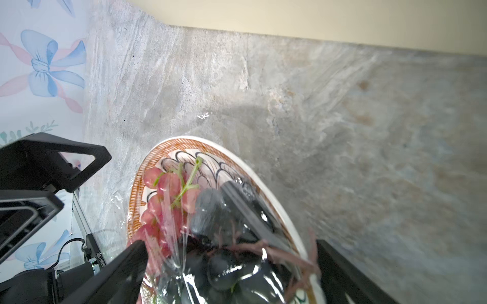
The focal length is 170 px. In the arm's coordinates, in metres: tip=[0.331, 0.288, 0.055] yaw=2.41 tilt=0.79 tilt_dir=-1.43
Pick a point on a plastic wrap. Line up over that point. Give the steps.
Plastic wrap: pixel (186, 223)
Where the gripper would land: (234, 249)
Offset right in the picture ≈ -0.046 m
Offset up in the picture ≈ 0.002 m
Picture right, in the arm's axes = (cos(yaw), sin(yaw)) = (cos(2.41), sin(2.41)) = (-0.744, 0.668)
Picture up, in the arm's axes = (-sin(yaw), cos(yaw)) = (-0.668, -0.744)
Move = offset right * picture right + offset up * picture up = -0.046 * (-0.744, 0.668) + 0.002 * (-0.668, -0.744) = (0.033, -0.032) m
Goal = tip + move = (0.331, 0.288) + (0.033, -0.032) = (0.364, 0.256) m
Length of the move = sqrt(0.033^2 + (-0.032)^2) = 0.046 m
Lined up already (within 0.02 m)? 0.046 >= 0.02, so no
